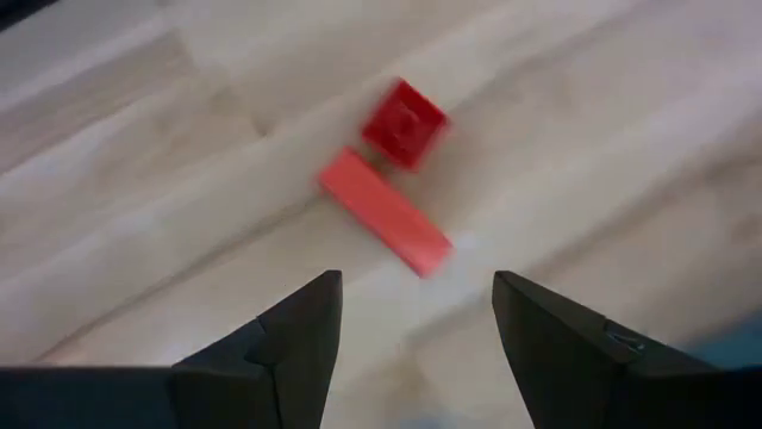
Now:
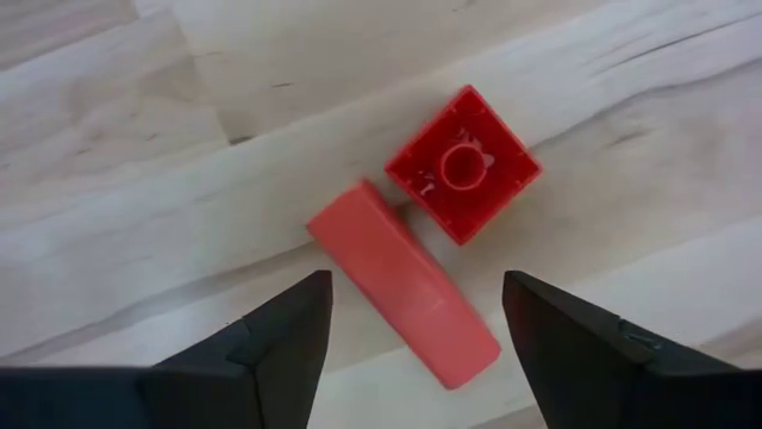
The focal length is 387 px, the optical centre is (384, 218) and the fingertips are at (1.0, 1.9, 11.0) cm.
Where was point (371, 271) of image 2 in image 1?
[361, 201]
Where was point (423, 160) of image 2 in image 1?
[381, 125]
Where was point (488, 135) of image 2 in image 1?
[417, 105]
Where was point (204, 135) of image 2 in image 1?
[242, 133]
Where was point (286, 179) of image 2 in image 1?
[298, 154]
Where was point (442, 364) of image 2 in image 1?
[414, 258]
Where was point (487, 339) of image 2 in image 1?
[440, 238]
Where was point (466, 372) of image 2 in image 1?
[431, 265]
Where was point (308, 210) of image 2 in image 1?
[315, 170]
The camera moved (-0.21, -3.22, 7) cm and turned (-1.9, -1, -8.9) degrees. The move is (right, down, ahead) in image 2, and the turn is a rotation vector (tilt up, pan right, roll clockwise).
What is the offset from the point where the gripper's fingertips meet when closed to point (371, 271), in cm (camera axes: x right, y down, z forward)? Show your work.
Match in image 1: (361, 201)
Lens distortion: small
With the camera's turn undone = (361, 201) rotated by (1.9, 1, 8.9) degrees = (372, 185)
Parallax in y = 185 - 271 = -86 px
Pixels from centre = 185 - 218 = -33 px
Depth = (focal length · move down - pixels from centre · move ahead) / parallax = (387 · (-3.22) - (-33) · 7) / (-86) = (-1246.14 - (-231)) / (-86) = -1015.14 / (-86) = 11.8 cm
Right of the camera = (x - centre x) · depth / focal length = (371 - 384) · 11.8 / 387 = -0.4 cm
Down from the camera = (y - centre y) · depth / focal length = (271 - 218) · 11.8 / 387 = 1.6 cm
From the fingertips = (right, down, depth) - fingertips = (-0.4, 1.6, 11.8) - (1.0, 1.9, 11.0) = (-1.4, -0.3, 0.8) cm
Between the fingers? maybe
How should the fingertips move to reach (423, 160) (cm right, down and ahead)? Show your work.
Match in image 1: (381, 125)
Lens distortion: small
With the camera's turn undone = (381, 125) rotated by (1.9, 1, 8.9) degrees = (403, 113)
Parallax in y = 113 - 160 = -47 px
Pixels from centre = 113 - 218 = -105 px
Depth = (focal length · move down - pixels from centre · move ahead) / parallax = (387 · (-3.22) - (-105) · 7) / (-47) = (-1246.14 - (-735)) / (-47) = -511.14 / (-47) = 10.9 cm
Right of the camera = (x - centre x) · depth / focal length = (423 - 384) · 10.9 / 387 = 1.1 cm
Down from the camera = (y - centre y) · depth / focal length = (160 - 218) · 10.9 / 387 = -1.6 cm
From the fingertips = (right, down, depth) - fingertips = (1.1, -1.6, 10.9) - (1.0, 1.9, 11.0) = (0.1, -3.5, -0.1) cm
Between the fingers? no
